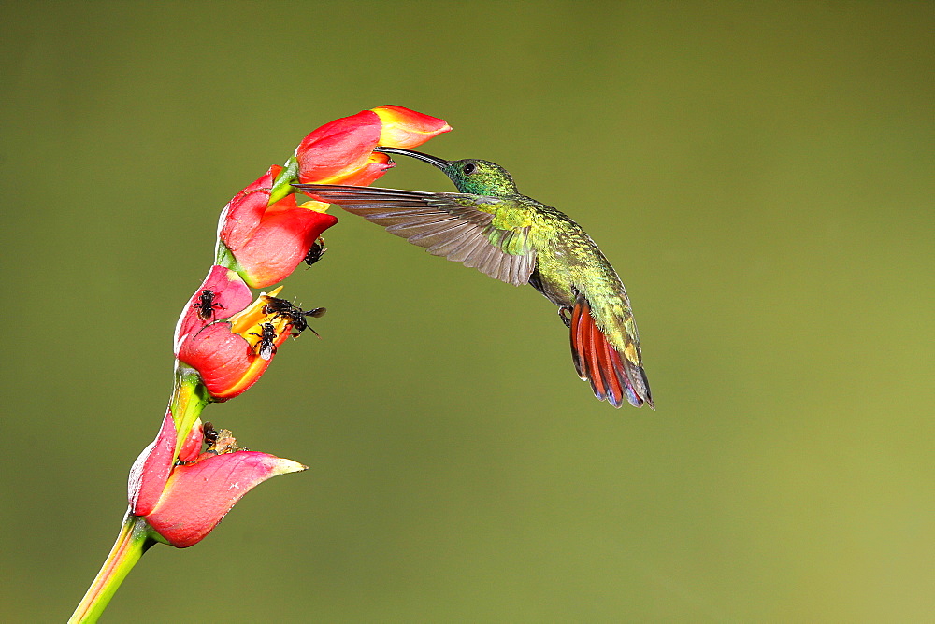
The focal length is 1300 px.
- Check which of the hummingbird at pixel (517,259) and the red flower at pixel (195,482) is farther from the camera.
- Farther: the hummingbird
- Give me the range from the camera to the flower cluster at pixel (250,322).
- Roughly 33.0 cm from the viewpoint.
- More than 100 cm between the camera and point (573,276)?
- no
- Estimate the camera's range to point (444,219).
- Its depth is about 37.7 cm.
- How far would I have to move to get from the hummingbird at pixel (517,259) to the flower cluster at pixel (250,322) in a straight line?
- That's roughly 10.7 cm.
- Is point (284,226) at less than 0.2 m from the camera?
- no
